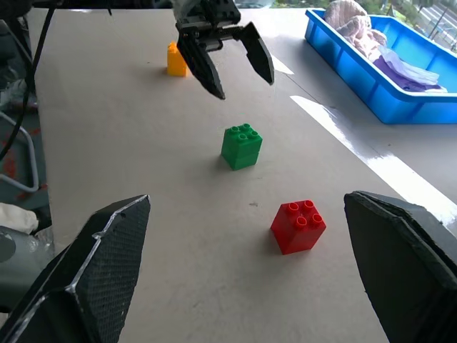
Q: If someone wrongly assumed the green cube at 241,143 and the yellow cube at 176,67 were equally far from the camera, would they underestimate or overestimate how big the green cube at 241,143 is compared with the yellow cube at 176,67?
A: overestimate
Q: If a sensor reports each object's distance from the lens in meters, which reading would be lower, the red cube at 298,225 or the yellow cube at 176,67?
A: the red cube
Q: Using only one horizontal arrow key, which one, right or left, walks a crosshair from the red cube at 298,225 onto the yellow cube at 176,67?
A: left
Q: Which way would a fan aimed from the red cube at 298,225 at the yellow cube at 176,67 push the air, left or right as seen by the camera?
A: left
Q: Reading the image line by line, starting at the top like a page of text, which of the green cube at 241,143 or the red cube at 298,225 comes earlier?
A: the green cube
